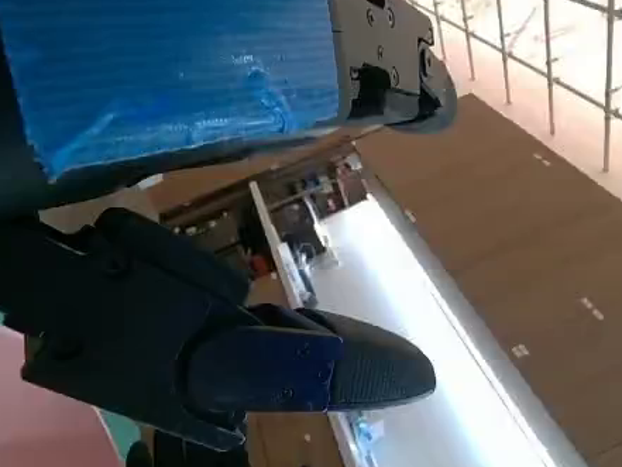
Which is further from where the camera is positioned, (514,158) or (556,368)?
(514,158)

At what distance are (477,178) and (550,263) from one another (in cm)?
75.0

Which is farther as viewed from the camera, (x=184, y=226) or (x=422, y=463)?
(x=184, y=226)

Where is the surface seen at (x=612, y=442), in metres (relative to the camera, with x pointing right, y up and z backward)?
(1.008, -0.699, -1.778)

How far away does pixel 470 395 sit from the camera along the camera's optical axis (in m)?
2.301

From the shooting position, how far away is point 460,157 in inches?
125.80

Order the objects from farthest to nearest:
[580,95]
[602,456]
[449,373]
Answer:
[580,95]
[449,373]
[602,456]

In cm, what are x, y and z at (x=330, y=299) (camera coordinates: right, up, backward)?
(10.9, -35.5, -297.1)

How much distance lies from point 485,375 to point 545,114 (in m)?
2.163

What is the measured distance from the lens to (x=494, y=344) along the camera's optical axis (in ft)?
7.565

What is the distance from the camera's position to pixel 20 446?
349mm

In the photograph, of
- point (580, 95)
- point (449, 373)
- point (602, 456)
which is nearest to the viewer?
point (602, 456)

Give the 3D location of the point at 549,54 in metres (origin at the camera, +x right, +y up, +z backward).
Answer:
(1.542, 1.160, -3.458)

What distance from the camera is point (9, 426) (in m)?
0.344

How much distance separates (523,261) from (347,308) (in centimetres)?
91.8

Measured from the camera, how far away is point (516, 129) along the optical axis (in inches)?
127.61

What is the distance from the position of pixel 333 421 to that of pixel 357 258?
1.298 metres

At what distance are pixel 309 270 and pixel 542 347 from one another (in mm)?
1427

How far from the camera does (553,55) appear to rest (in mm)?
3521

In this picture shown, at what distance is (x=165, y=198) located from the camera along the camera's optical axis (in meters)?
3.796

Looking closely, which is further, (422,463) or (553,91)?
(553,91)

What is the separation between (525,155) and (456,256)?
84.7cm

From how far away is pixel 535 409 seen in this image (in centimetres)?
202.6
